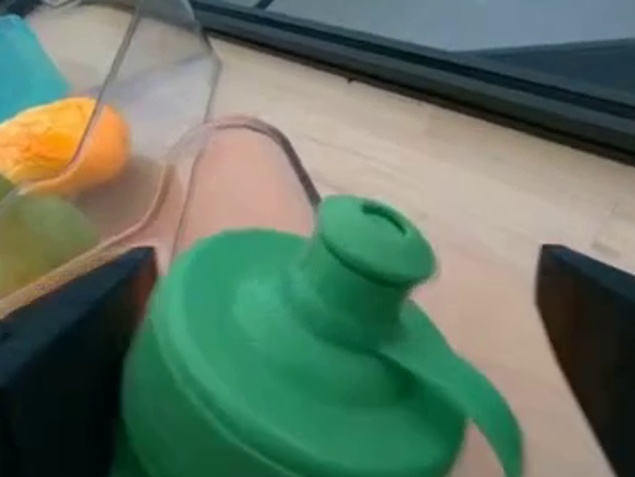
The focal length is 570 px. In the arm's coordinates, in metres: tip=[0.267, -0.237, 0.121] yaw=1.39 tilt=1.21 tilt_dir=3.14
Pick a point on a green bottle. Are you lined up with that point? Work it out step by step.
Green bottle: pixel (305, 347)
Spot straight below the gripper: (481, 472)
Offset right in the image ≈ 0.001 m
Offset up in the image ≈ -0.027 m (as if seen from straight overhead; perspective puts the point's pixel above the landing spot)
Image right, in the arm's axes = (cos(yaw), sin(yaw)) = (cos(1.39), sin(1.39)) = (0.180, 0.984)
Image up, in the arm's axes = (-sin(yaw), cos(yaw)) = (-0.984, 0.180)
Move = offset right × image right + offset up × image up = 0.001 × (0.180, 0.984) + (-0.027) × (-0.984, 0.180) = (0.027, -0.004) m
Goal = tip + move = (0.267, -0.237) + (0.027, -0.004) = (0.294, -0.241) m
Distance to move = √(0.027² + (-0.004)²) = 0.027 m
Lined up (within 0.02 m)? 0.027 ≥ 0.02, so no
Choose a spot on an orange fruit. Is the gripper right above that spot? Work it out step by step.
Orange fruit: pixel (52, 141)
Spot straight below the gripper: (481, 472)
Offset right in the image ≈ -0.187 m
Offset up in the image ≈ 0.183 m
Image right, in the arm's axes = (cos(yaw), sin(yaw)) = (cos(1.39), sin(1.39)) = (0.180, 0.984)
Image up, in the arm's axes = (-sin(yaw), cos(yaw)) = (-0.984, 0.180)
Move = offset right × image right + offset up × image up = -0.187 × (0.180, 0.984) + 0.183 × (-0.984, 0.180) = (-0.214, -0.151) m
Goal = tip + move = (0.267, -0.237) + (-0.214, -0.151) = (0.053, -0.388) m
Distance to move = √((-0.214)² + (-0.151)²) = 0.262 m
Lined up (within 0.02 m)? 0.262 ≥ 0.02, so no
